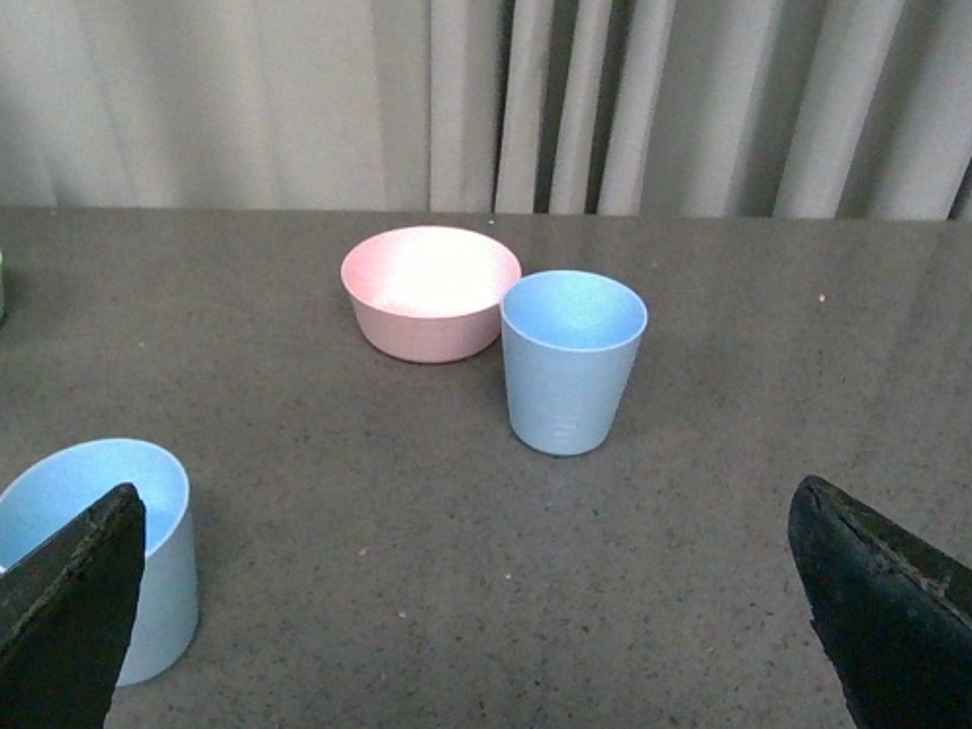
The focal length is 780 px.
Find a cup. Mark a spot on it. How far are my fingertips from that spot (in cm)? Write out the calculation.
Where the fingertips would meet: pixel (461, 502), depth ≈ 10.0 cm
Cup: pixel (577, 326), depth ≈ 45.4 cm
Ahead = object depth − fingertip depth = 45.4 − 10.0 = 35.4 cm
Right of the fingertips ≈ 9.5 cm
Down from the fingertips ≈ -2.3 cm
Straight-line distance = √(ahead² + right² + down²) = √(35.4² + 9.5² + (-2.3)²) = 36.7 cm
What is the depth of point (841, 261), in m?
0.63
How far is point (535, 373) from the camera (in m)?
0.41
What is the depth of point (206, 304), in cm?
58.4
